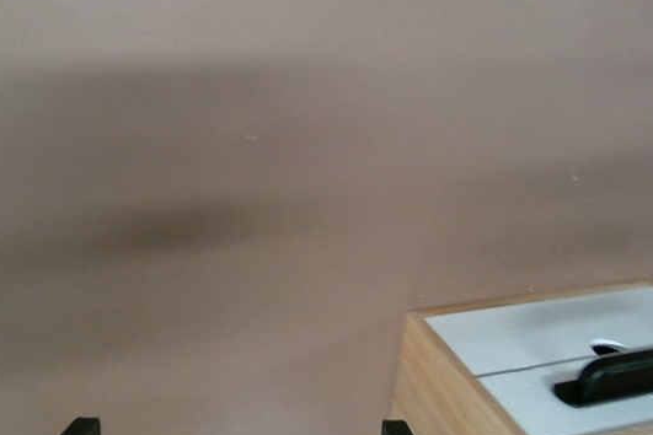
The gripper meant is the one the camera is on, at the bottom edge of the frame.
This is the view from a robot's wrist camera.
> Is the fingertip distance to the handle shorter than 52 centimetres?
yes
